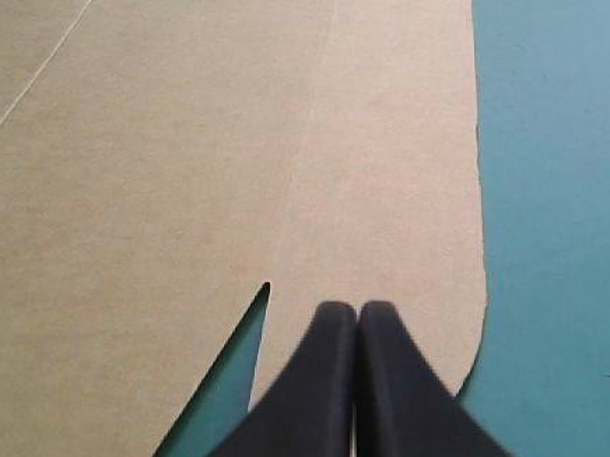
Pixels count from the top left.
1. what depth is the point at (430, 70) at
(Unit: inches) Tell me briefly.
About 17.2 inches from the camera.
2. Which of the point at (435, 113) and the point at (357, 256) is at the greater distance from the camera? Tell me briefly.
The point at (435, 113).
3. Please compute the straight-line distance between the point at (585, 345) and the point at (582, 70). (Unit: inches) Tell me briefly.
approx 8.2 inches
